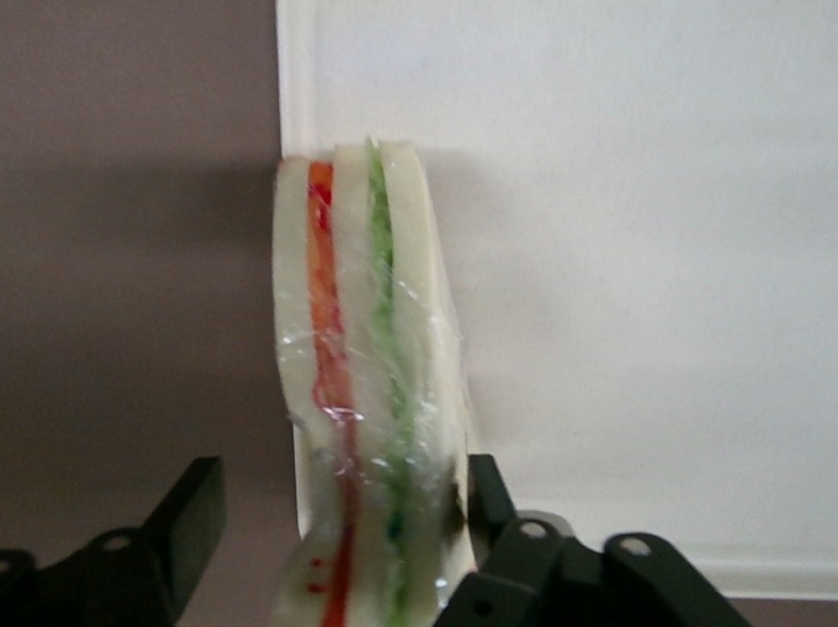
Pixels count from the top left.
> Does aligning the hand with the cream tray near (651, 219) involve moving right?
yep
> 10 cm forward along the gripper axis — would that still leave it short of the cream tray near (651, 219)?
nope
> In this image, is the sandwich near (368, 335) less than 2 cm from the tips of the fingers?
nope
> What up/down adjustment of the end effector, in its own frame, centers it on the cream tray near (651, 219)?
up 6.8 cm
